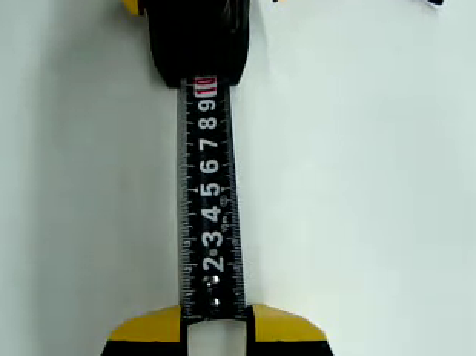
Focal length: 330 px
How wide should I open the fingers to get around the tape measure at 211,267? Reply in plain English.
Answer: Close to 0.9 inches.
Tell me the distance from the viewpoint to the tape measure at 211,267. Reply in plain English.
Answer: Somewhere near 4.7 inches.
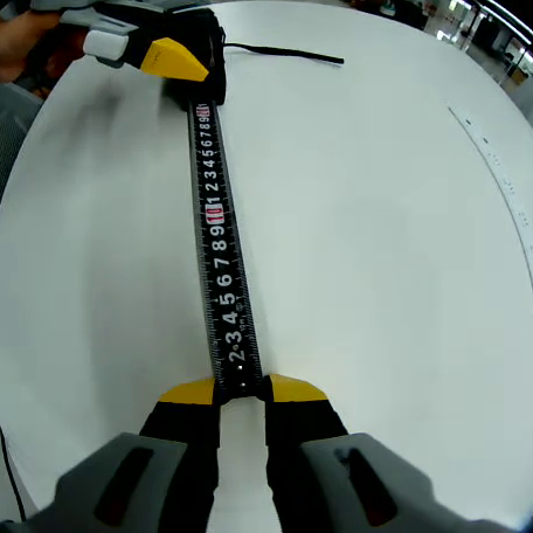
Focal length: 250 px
Tell me the distance from the viewpoint to the tape measure at 233,343. Reply in plain English.
Answer: Somewhere near 4.4 inches.
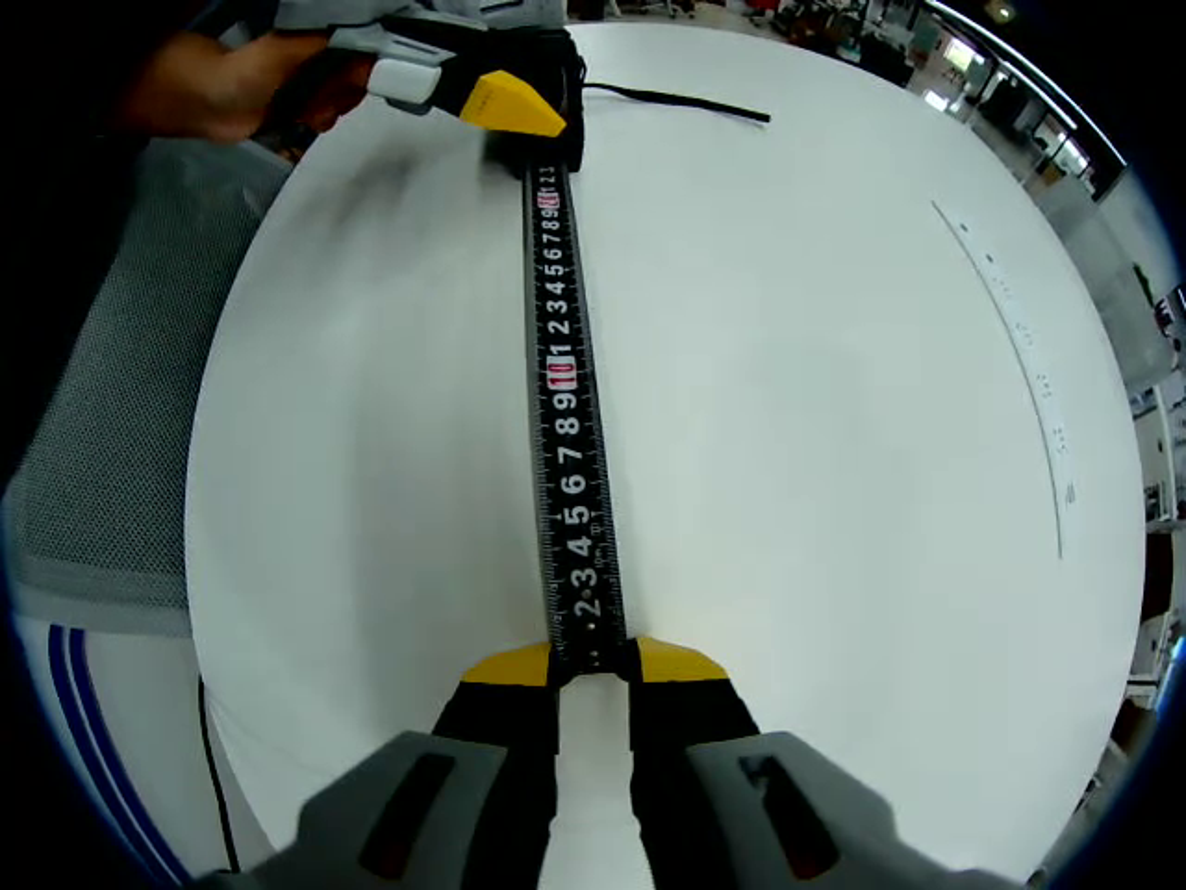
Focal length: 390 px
Tell me the distance from the viewpoint to the tape measure at 575,510. Reply in plain English.
Answer: Somewhere near 4.6 inches.
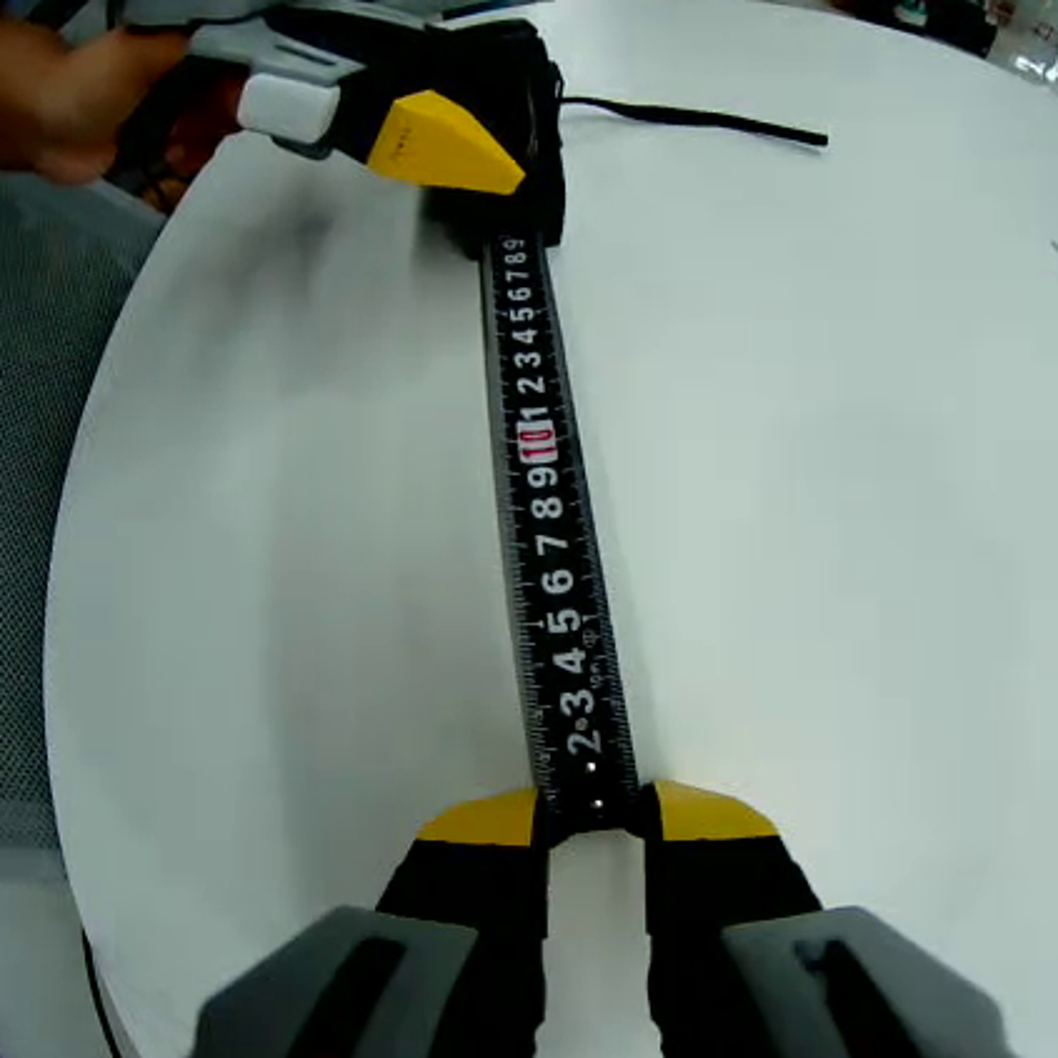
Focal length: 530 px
Tell me the distance from the viewpoint to the tape measure at 571,684. Reply in plain English.
Answer: Somewhere near 4.5 inches.
